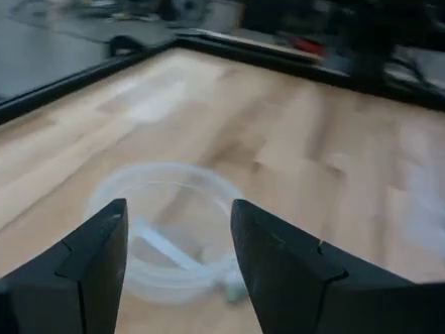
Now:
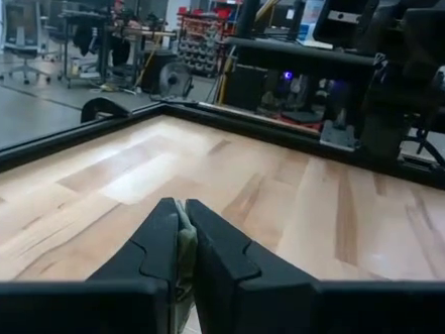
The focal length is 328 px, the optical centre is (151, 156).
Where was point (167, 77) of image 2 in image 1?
[183, 1]
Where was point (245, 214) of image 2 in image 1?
[240, 128]
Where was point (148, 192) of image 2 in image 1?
[166, 112]
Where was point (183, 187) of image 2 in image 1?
[192, 108]
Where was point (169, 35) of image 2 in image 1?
out of view
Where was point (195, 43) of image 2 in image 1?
out of view
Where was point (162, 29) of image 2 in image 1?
out of view
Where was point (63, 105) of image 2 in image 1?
[79, 38]
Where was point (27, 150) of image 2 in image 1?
[68, 84]
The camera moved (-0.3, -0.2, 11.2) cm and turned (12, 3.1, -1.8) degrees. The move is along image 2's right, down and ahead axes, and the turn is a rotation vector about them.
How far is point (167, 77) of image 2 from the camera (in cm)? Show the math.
Match in image 1: (183, 1)
Lens distortion: small
Corrected for the turn = (183, 1) rotated by (-12, -3.1, 1.8) degrees = (167, 80)
Disparity in y = 80 − 77 = 3 px, too small to triangulate
Estimated depth ≈ 353.4 cm
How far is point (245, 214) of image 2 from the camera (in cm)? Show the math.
Match in image 1: (240, 128)
Lens distortion: small
Corrected for the turn = (240, 128) rotated by (-12, -3.1, 1.8) degrees = (221, 199)
Disparity in x = 221 − 245 = -24 px
Pixels from centre = 221 − 151 = 70 px
Depth = (focal length × move right − pixels from centre × move ahead) ÷ disparity = (328 × (-0.3) − 70 × 11.2) ÷ (-24) = (-98.4 − 784) ÷ (-24) = -882.4 ÷ (-24) = 36.8 cm
